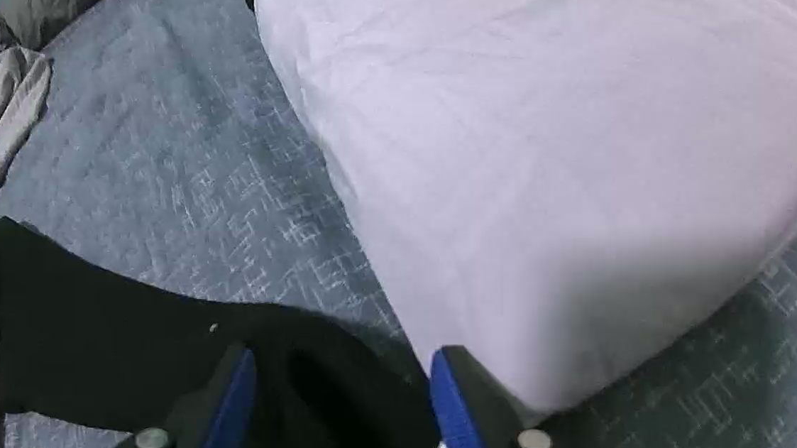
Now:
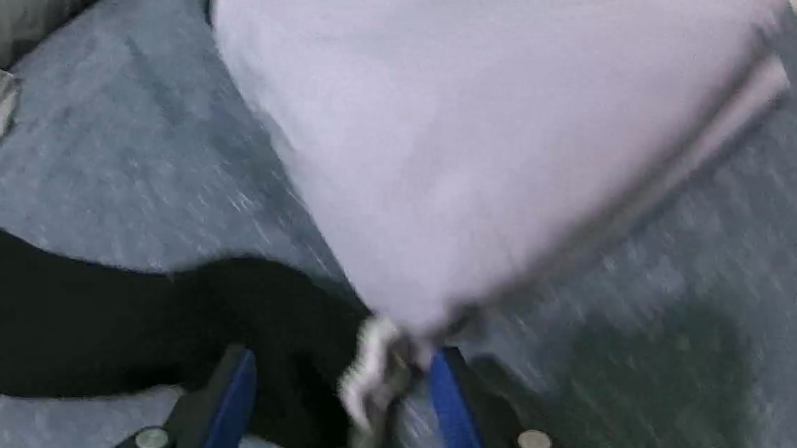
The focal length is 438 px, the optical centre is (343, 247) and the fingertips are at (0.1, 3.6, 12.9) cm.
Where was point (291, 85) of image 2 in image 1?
[343, 89]
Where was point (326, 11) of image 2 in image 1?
[380, 1]
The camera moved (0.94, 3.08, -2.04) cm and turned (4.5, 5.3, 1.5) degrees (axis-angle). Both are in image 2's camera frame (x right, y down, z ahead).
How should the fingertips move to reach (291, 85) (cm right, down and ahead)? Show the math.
Match in image 1: (343, 89)
Lens distortion: too large to triangulate
Depth ≈ 17.8 cm
Right of the camera ≈ -2.2 cm
Down from the camera ≈ -6.9 cm
From the fingertips = (right, down, depth) − fingertips = (-2.2, -6.9, 17.8) − (0.1, 3.6, 12.9) = (-2.3, -10.5, 4.9) cm
Would closing now pinch that exact spot? no
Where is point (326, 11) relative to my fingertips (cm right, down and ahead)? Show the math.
Match in image 1: (380, 1)
Lens distortion: too large to triangulate
Depth ≈ 19.3 cm
Right of the camera ≈ -0.8 cm
Down from the camera ≈ -11.6 cm
From the fingertips = (right, down, depth) − fingertips = (-0.8, -11.6, 19.3) − (0.1, 3.6, 12.9) = (-0.9, -15.2, 6.4) cm
Would closing now pinch that exact spot? no
